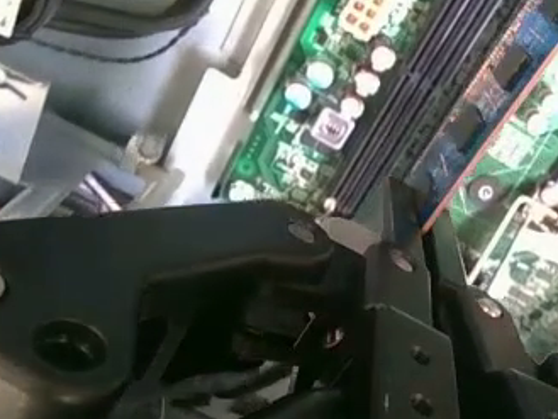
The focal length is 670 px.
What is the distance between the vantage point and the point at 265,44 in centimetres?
22.6

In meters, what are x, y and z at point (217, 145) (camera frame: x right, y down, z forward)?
(-0.020, -0.022, 0.241)

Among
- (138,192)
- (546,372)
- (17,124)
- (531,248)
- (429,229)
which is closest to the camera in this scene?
(546,372)

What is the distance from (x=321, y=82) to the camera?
0.690 ft

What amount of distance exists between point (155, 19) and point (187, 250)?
5.81 inches

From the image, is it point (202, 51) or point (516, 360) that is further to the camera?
point (202, 51)

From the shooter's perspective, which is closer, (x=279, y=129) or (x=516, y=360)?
(x=516, y=360)

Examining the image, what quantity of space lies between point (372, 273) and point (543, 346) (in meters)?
0.166

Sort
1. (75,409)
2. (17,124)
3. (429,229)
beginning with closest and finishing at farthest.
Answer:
(75,409) < (429,229) < (17,124)

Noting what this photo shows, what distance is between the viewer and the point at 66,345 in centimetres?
7.4

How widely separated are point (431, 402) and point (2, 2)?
18.4 cm

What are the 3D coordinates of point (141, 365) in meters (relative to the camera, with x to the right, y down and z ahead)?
(-0.018, 0.021, 0.093)

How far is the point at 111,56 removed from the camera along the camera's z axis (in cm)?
23.9

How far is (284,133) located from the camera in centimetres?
22.8

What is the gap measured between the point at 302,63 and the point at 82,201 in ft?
0.276

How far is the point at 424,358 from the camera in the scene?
0.090 metres

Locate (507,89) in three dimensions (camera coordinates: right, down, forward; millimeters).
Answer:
(47, -25, 135)

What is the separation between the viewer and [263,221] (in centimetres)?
11.1

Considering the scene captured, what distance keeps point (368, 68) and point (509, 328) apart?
0.111 meters

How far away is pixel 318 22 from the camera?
0.689ft

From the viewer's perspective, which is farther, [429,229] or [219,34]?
[219,34]

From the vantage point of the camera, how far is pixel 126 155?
0.232 m

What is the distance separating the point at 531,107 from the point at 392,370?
0.505 feet
